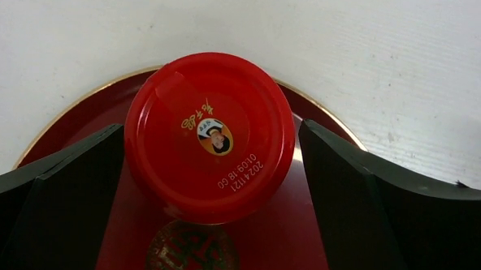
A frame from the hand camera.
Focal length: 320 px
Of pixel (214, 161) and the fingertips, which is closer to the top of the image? The fingertips are closer to the top edge than pixel (214, 161).
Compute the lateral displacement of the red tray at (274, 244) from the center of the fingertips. 43 millimeters to the right, more or less.
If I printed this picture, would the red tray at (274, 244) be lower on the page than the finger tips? Yep.
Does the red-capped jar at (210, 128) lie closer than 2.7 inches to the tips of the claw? yep
